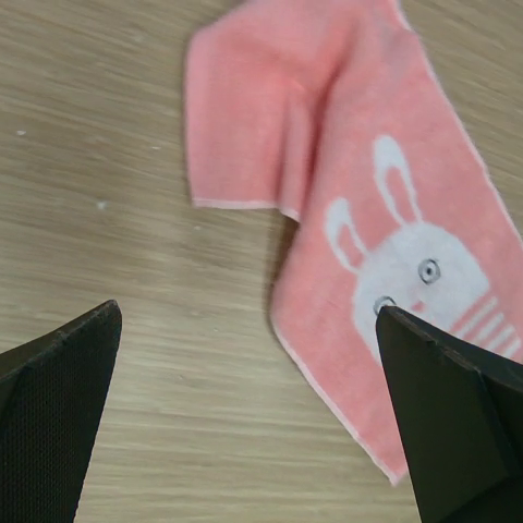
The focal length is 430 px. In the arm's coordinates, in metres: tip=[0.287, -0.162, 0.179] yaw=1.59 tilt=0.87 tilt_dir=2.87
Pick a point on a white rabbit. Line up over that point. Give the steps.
White rabbit: at (422, 271)
Where the gripper would land: (181, 277)
Error right in the picture ~ 0.205 m
Error up in the picture ~ -0.001 m
Picture right, in the arm's axes = (cos(yaw), sin(yaw)) = (cos(1.59), sin(1.59)) = (-0.019, 1.000)
Picture up, in the arm's axes = (-sin(yaw), cos(yaw)) = (-1.000, -0.019)
Move = error right * picture right + error up * picture up = 0.205 * (-0.019, 1.000) + (-0.001) * (-1.000, -0.019) = (-0.003, 0.205) m
Goal = tip + move = (0.287, -0.162) + (-0.003, 0.205) = (0.284, 0.043) m
Distance to move = sqrt((-0.003)**2 + 0.205**2) = 0.205 m
Lined up to begin with (within 0.02 m)? 0.205 >= 0.02, so no
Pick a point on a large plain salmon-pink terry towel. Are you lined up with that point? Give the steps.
Large plain salmon-pink terry towel: at (323, 120)
Where the gripper would land: (181, 277)
Error right in the picture ~ 0.099 m
Error up in the picture ~ 0.113 m
Picture right, in the arm's axes = (cos(yaw), sin(yaw)) = (cos(1.59), sin(1.59)) = (-0.019, 1.000)
Picture up, in the arm's axes = (-sin(yaw), cos(yaw)) = (-1.000, -0.019)
Move = error right * picture right + error up * picture up = 0.099 * (-0.019, 1.000) + 0.113 * (-1.000, -0.019) = (-0.115, 0.097) m
Goal = tip + move = (0.287, -0.162) + (-0.115, 0.097) = (0.172, -0.065) m
Distance to move = sqrt((-0.115)**2 + 0.097**2) = 0.150 m
Lined up (within 0.02 m)? 0.150 >= 0.02, so no
